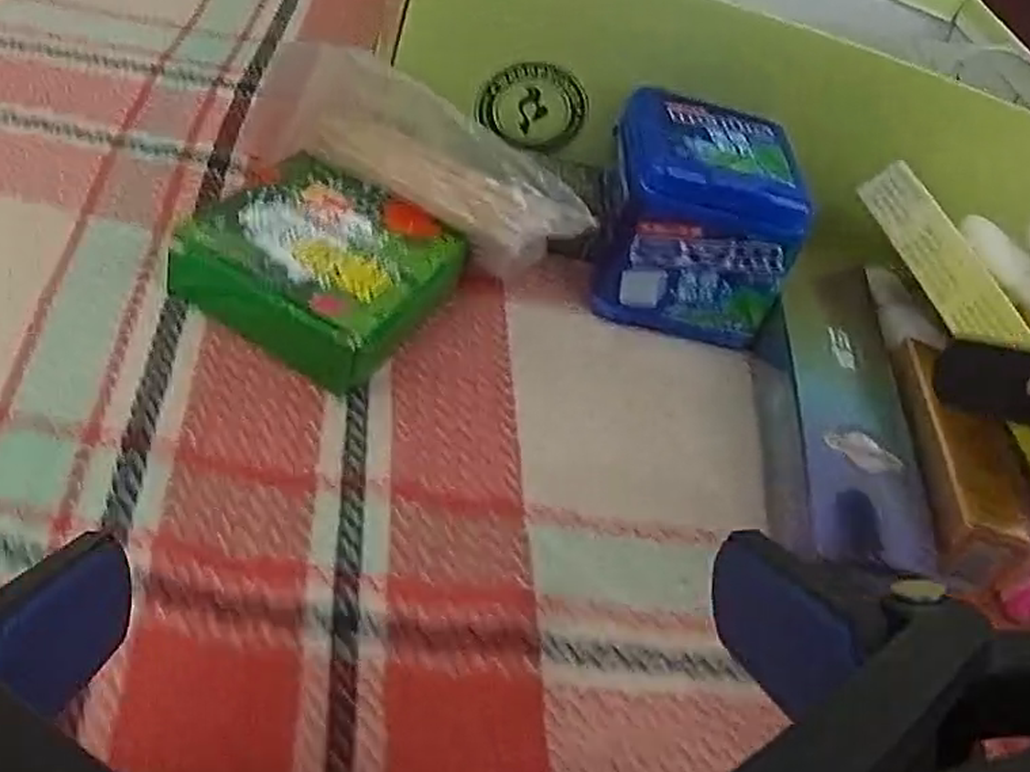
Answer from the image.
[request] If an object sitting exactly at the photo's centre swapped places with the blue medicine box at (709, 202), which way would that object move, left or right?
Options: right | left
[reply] right
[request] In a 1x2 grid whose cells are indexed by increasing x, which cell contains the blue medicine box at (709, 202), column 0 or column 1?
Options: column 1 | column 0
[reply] column 1
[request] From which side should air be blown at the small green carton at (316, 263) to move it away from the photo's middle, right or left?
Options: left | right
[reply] right
